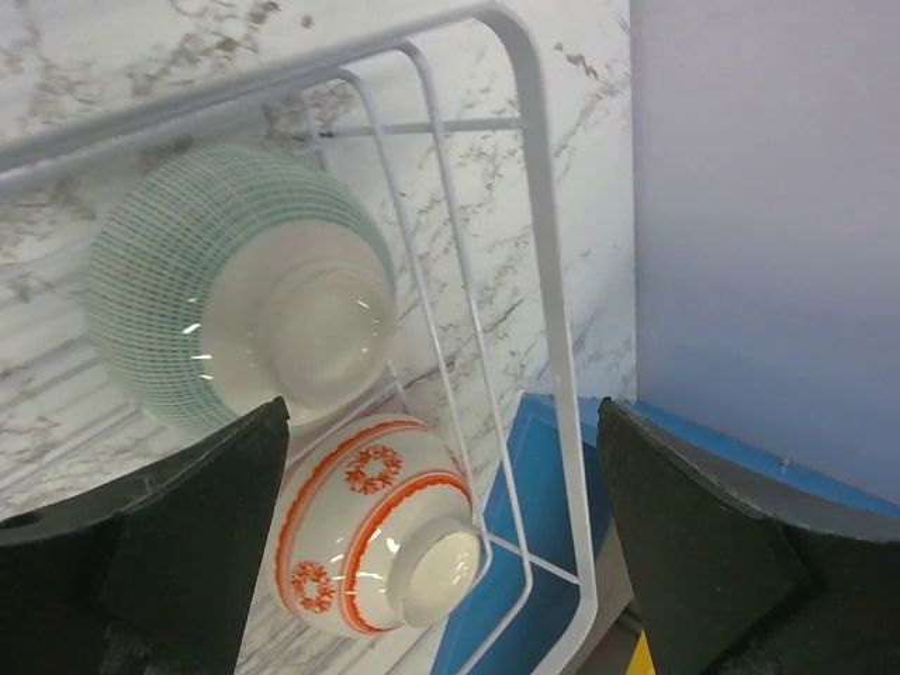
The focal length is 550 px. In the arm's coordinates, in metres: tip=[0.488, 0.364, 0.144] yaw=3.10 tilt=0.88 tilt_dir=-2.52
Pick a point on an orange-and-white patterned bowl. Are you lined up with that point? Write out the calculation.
Orange-and-white patterned bowl: at (373, 554)
Spot straight below the gripper: (328, 358)
Error right in the image ≈ 0.014 m
Error up in the image ≈ -0.095 m
Image right, in the arm's axes = (cos(yaw), sin(yaw)) = (cos(3.10), sin(3.10)) = (-0.999, 0.042)
Image up, in the arm's axes = (-sin(yaw), cos(yaw)) = (-0.042, -0.999)
Move = error right × image right + error up × image up = 0.014 × (-0.999, 0.042) + (-0.095) × (-0.042, -0.999) = (-0.010, 0.095) m
New position = tip + move = (0.488, 0.364) + (-0.010, 0.095) = (0.478, 0.459) m
Distance to move = √((-0.010)² + 0.095²) = 0.096 m
Lined up (within 0.02 m)? 0.096 ≥ 0.02, so no
